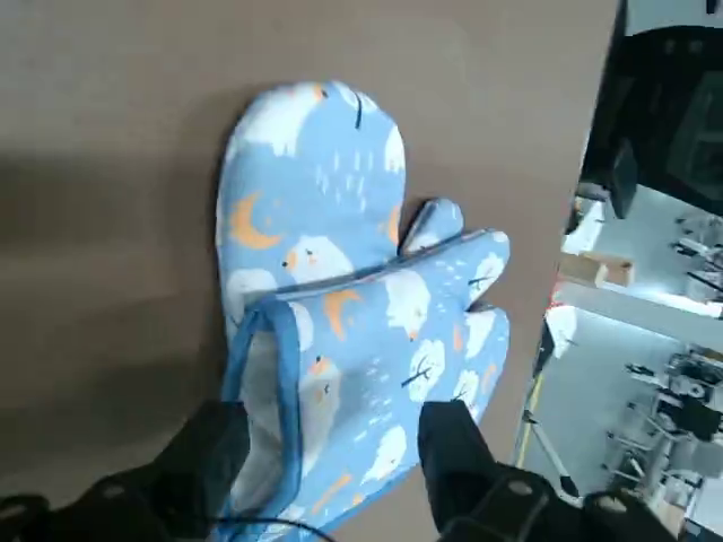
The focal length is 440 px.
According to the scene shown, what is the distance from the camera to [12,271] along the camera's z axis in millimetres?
146

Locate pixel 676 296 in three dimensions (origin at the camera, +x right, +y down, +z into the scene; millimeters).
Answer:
(3459, 230, 4815)

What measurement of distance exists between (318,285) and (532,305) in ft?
0.968

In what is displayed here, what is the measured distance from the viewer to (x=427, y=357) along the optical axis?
249mm

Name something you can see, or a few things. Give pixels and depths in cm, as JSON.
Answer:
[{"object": "mitt", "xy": [339, 305], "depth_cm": 19.4}]

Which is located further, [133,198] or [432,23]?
[432,23]

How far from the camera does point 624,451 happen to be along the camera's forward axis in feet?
16.184

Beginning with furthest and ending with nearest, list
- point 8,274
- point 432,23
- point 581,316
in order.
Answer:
point 581,316 → point 432,23 → point 8,274

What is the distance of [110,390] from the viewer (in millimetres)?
178

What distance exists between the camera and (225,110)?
0.591ft

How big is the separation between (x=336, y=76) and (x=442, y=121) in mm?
87

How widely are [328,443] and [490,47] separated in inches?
10.37

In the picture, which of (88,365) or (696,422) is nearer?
(88,365)

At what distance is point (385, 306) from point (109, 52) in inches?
5.86

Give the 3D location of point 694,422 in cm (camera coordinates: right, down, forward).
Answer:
(347.6, 155.6, 457.4)

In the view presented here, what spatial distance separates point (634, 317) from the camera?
6.243ft

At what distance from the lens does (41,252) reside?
0.493 feet

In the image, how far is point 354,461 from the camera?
0.729 ft
